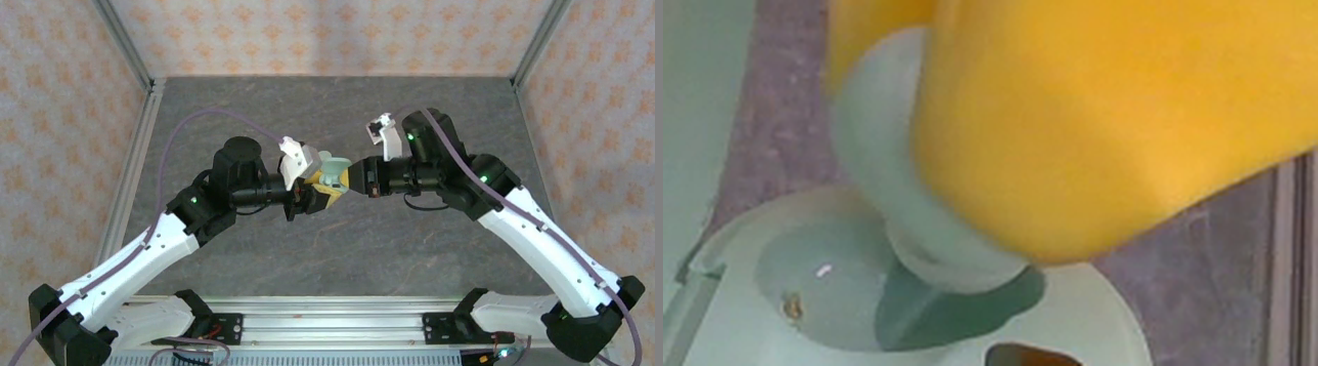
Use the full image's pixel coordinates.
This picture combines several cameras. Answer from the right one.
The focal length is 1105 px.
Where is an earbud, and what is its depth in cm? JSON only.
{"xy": [908, 144], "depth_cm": 8.0}
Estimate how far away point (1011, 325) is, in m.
0.089
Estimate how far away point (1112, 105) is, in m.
0.073
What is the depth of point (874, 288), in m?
0.093
